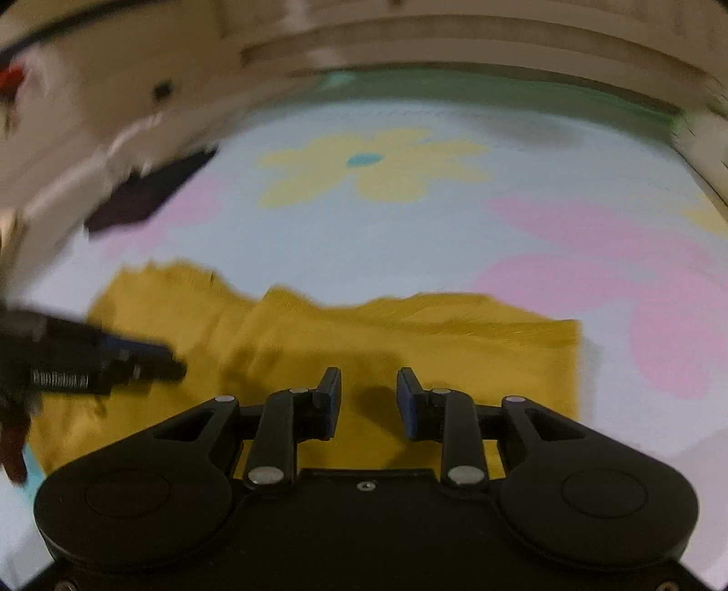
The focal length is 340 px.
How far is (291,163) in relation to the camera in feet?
1.451

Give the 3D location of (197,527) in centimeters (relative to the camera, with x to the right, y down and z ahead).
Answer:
(-2.7, 3.6, 3.9)

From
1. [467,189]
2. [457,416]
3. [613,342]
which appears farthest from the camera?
[467,189]

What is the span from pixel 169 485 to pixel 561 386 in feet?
0.574

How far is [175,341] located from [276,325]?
0.085m

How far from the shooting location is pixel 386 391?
0.526 feet

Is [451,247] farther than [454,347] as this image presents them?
Yes

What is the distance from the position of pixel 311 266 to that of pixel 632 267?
266 millimetres

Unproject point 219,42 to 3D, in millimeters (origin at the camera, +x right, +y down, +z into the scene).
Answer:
(-540, -935, 844)

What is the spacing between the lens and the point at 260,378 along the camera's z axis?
0.172m

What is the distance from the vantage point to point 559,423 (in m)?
0.073

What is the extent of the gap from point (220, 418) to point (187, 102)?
102.4cm

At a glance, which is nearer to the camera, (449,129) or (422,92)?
(449,129)

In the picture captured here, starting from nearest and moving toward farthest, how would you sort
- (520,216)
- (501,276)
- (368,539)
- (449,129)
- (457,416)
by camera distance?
(368,539) < (457,416) < (501,276) < (520,216) < (449,129)

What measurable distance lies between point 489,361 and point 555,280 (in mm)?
91

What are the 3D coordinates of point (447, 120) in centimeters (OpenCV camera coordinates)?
(12.9, -30.4, 49.2)

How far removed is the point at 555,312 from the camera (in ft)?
0.638

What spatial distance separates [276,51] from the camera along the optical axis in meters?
0.857

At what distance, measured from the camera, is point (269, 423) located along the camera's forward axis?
0.076m

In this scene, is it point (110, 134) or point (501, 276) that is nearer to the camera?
point (501, 276)

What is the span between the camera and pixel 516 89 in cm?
60.6

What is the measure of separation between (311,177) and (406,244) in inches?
7.69

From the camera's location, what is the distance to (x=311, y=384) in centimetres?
16.5
